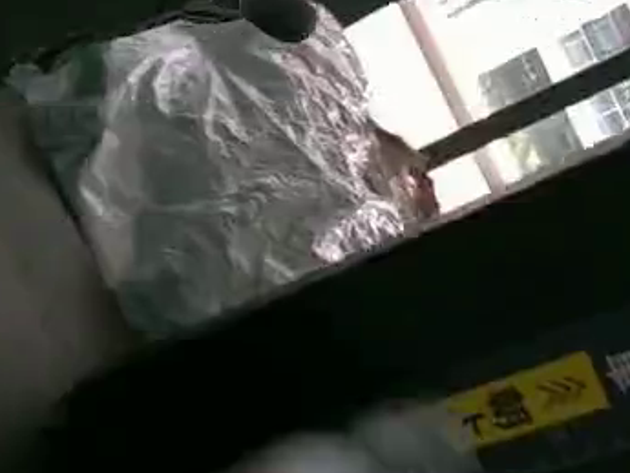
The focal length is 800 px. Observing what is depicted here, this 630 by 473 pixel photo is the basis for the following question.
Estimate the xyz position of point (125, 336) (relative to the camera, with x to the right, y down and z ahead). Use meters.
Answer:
(-0.091, 0.048, 0.404)

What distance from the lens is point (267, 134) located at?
49.3cm

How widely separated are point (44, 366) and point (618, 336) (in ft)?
0.773

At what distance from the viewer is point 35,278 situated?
368 millimetres

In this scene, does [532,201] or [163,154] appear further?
[163,154]

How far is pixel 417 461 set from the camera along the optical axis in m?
0.299

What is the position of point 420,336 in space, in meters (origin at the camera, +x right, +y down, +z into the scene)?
(0.039, 0.036, 0.292)

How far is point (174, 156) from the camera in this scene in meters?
0.448

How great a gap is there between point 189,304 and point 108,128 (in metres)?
0.099

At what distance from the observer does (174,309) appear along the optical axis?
1.361 ft

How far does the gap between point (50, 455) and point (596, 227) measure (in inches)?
9.19

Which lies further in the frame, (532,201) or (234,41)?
(234,41)

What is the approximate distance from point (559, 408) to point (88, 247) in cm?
24.2

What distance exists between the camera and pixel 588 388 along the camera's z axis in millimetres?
270

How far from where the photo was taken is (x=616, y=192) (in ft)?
0.826

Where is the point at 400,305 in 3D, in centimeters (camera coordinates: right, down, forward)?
(3.2, 2.5, 29.2)

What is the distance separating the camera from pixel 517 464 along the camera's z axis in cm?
28.7

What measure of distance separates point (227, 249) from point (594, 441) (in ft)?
0.735

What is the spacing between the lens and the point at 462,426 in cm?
29.3

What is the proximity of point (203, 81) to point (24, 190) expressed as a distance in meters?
0.143
